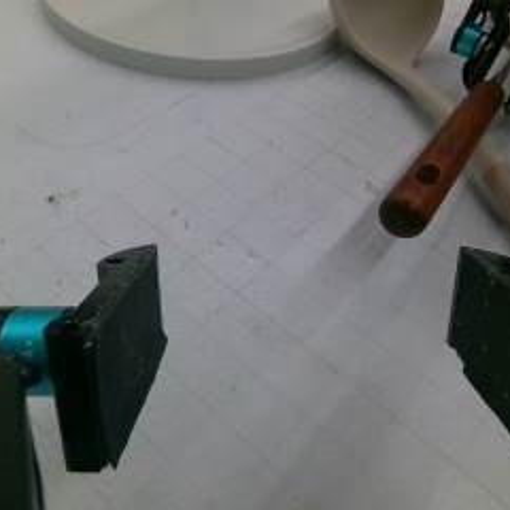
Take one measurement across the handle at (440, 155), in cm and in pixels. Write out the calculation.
Actual span ≈ 1.7 cm
Edge pixels: (427, 145), (461, 171)
Span in the image = √((461 − 427)² + (171 − 145)²) = 43 px
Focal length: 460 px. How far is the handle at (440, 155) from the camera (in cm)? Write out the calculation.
Distance = focal length × actual span ÷ span in the image = 460 × 1.7 ÷ 43 = 18.2 cm
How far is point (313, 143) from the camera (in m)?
0.240
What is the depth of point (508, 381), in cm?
8.3
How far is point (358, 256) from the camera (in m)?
0.198
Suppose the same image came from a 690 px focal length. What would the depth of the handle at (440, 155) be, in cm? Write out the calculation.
Distance = focal length × actual span ÷ span in the image = 690 × 1.7 ÷ 43 = 27.3 cm
